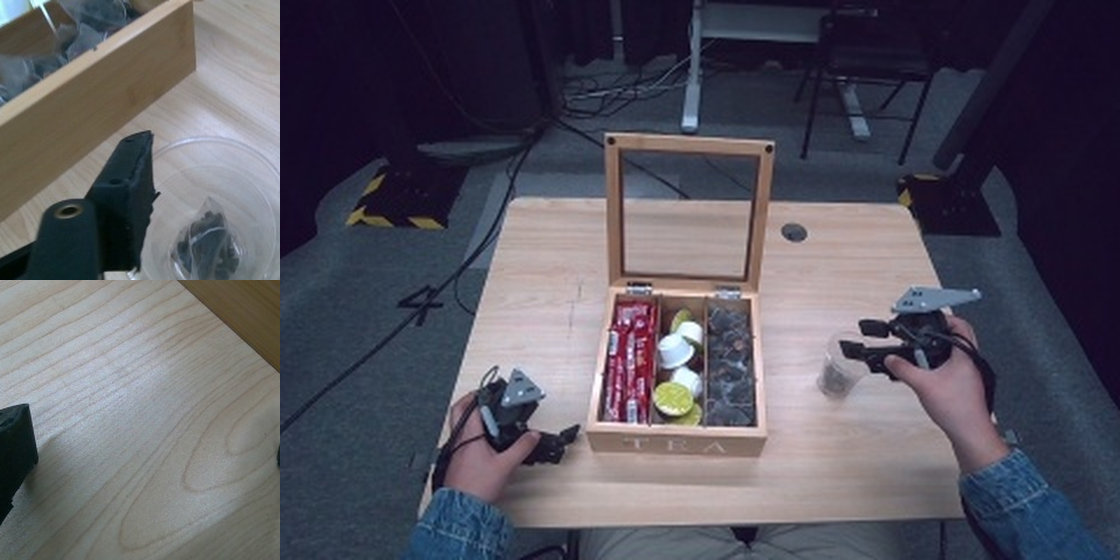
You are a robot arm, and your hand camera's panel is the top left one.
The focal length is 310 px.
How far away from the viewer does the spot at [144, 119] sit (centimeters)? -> about 25.9 cm
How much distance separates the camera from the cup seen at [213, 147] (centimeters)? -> about 23.2 cm
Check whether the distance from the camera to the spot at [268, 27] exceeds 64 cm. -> no
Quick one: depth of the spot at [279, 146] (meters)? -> about 0.222 m
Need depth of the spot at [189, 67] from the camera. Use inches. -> about 10.5 in
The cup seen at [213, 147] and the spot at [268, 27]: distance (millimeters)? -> about 151 mm
